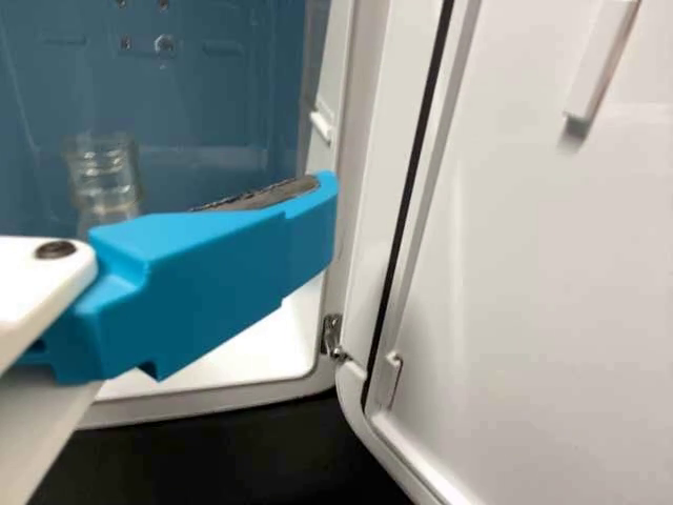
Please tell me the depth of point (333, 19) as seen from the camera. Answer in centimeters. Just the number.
21.7

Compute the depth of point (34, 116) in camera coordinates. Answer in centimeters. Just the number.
37.0

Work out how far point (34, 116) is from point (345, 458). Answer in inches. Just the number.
13.9

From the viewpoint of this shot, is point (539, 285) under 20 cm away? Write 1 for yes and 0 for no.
1

